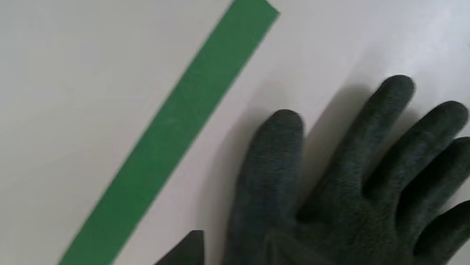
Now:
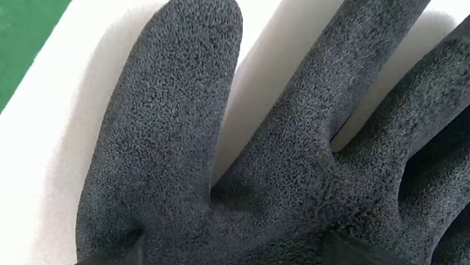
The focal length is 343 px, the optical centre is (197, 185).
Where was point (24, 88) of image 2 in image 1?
[184, 160]
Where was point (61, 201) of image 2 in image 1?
[200, 223]
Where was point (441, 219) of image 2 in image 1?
[418, 227]
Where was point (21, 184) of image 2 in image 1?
[179, 213]
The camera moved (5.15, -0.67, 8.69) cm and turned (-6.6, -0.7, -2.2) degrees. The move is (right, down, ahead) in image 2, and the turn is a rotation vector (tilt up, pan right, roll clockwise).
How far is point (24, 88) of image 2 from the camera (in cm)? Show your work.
Match in image 1: (184, 160)
Lens distortion: small
Corrected for the turn = (184, 160) rotated by (6.6, 0.7, 2.2) degrees = (190, 119)
Parallax in x = 190 - 24 = 166 px
Pixels from centre = 190 - 197 = -7 px
Depth = (focal length × move right - pixels from centre × move ahead) / parallax = (343 × 5.15 - (-7) × 8.69) / 166 = (1766.45 - (-60.83)) / 166 = 1827.28 / 166 = 11.0 cm
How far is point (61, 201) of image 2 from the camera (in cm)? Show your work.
Match in image 1: (200, 223)
Lens distortion: small
Corrected for the turn = (200, 223) rotated by (6.6, 0.7, 2.2) degrees = (203, 184)
Parallax in x = 203 - 61 = 142 px
Pixels from centre = 203 - 197 = 6 px
Depth = (focal length × move right - pixels from centre × move ahead) / parallax = (343 × 5.15 - 6 × 8.69) / 142 = (1766.45 - 52.14) / 142 = 1714.31 / 142 = 12.1 cm
